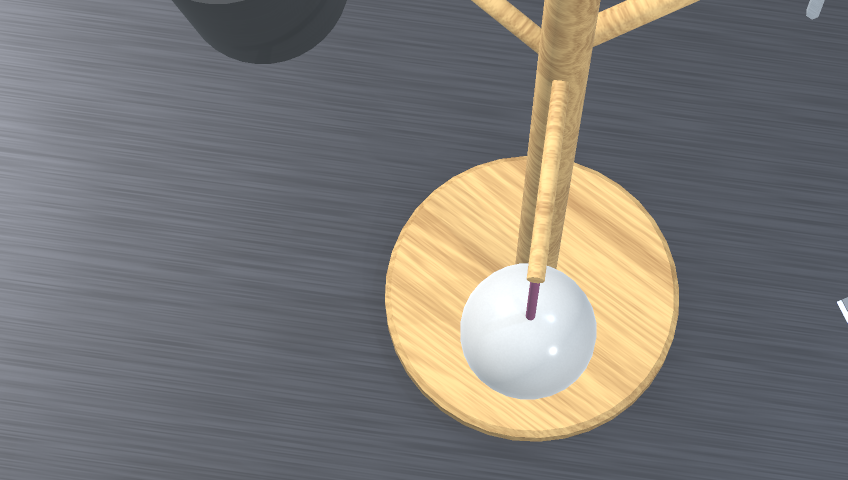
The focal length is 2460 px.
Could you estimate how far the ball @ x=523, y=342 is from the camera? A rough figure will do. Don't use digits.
three feet
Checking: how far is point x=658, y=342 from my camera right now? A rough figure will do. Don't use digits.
four feet
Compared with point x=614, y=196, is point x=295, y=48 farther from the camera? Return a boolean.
false
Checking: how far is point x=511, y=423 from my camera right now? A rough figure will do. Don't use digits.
four feet
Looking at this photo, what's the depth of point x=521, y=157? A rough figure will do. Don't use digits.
four feet
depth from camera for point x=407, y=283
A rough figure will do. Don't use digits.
four feet
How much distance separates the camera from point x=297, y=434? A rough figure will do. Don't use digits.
four feet
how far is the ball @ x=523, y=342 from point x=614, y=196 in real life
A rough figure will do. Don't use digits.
one foot
